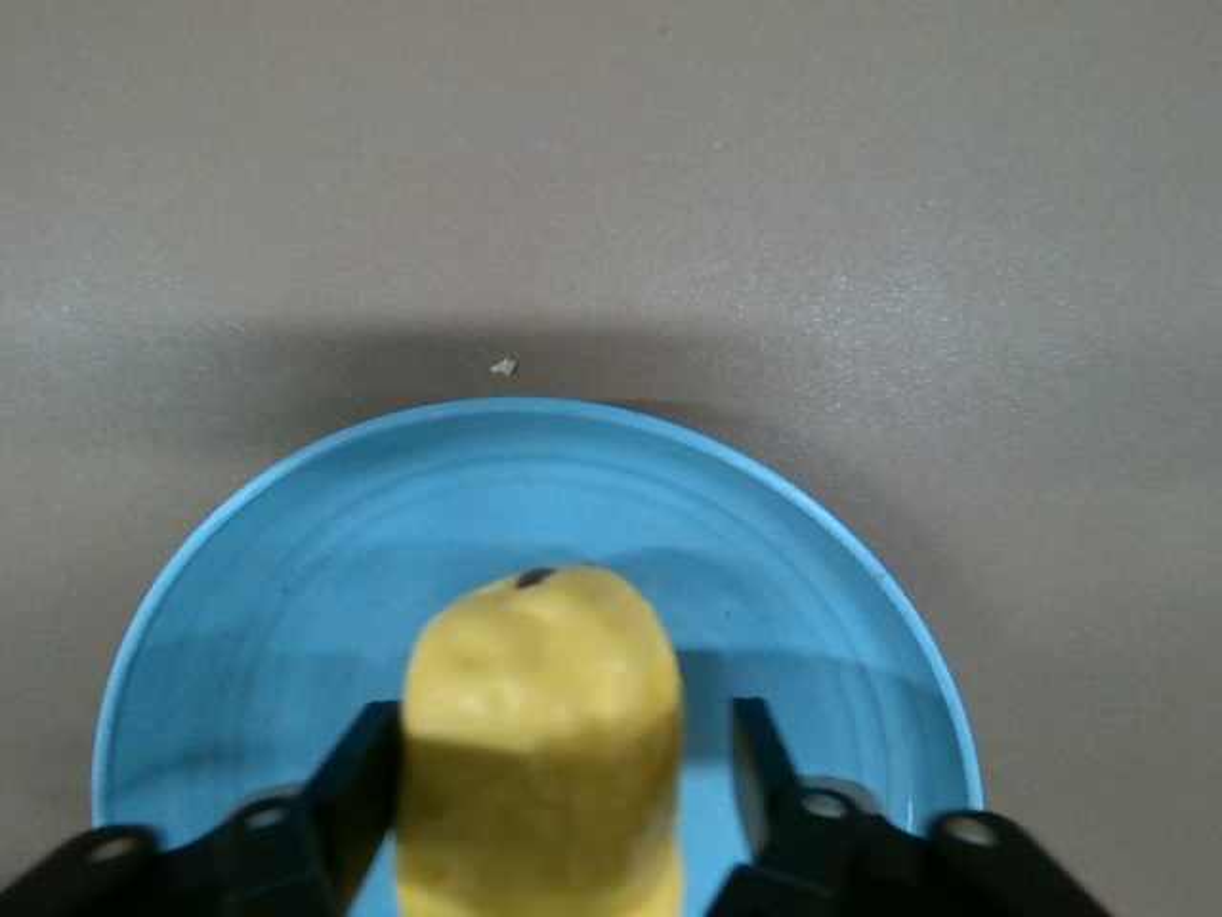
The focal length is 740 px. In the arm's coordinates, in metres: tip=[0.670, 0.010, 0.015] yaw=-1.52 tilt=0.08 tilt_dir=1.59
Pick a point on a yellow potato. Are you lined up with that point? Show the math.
Yellow potato: pixel (541, 692)
Going straight down, the gripper lands at: (566, 730)
Error right in the picture: about -0.001 m
Error up in the picture: about 0.021 m
Picture right, in the arm's axes = (cos(yaw), sin(yaw)) = (cos(-1.52), sin(-1.52)) = (0.051, -0.999)
Picture up, in the arm's axes = (-sin(yaw), cos(yaw)) = (0.999, 0.051)
Move = error right * picture right + error up * picture up = -0.001 * (0.051, -0.999) + 0.021 * (0.999, 0.051) = (0.021, 0.002) m
Target = tip + move = (0.670, 0.010) + (0.021, 0.002) = (0.691, 0.012) m
Distance to move = sqrt(0.021^2 + 0.002^2) = 0.021 m
Lined up (within 0.02 m)? 0.021 >= 0.02, so no
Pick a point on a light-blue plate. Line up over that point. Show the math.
Light-blue plate: pixel (281, 619)
Going straight down, the gripper lands at: (566, 730)
Error right in the picture: about -0.069 m
Error up in the picture: about 0.022 m
Picture right, in the arm's axes = (cos(yaw), sin(yaw)) = (cos(-1.52), sin(-1.52)) = (0.051, -0.999)
Picture up, in the arm's axes = (-sin(yaw), cos(yaw)) = (0.999, 0.051)
Move = error right * picture right + error up * picture up = -0.069 * (0.051, -0.999) + 0.022 * (0.999, 0.051) = (0.018, 0.070) m
Target = tip + move = (0.670, 0.010) + (0.018, 0.070) = (0.688, 0.080) m
Distance to move = sqrt(0.018^2 + 0.070^2) = 0.072 m
Lined up already (within 0.02 m)? 0.072 >= 0.02, so no
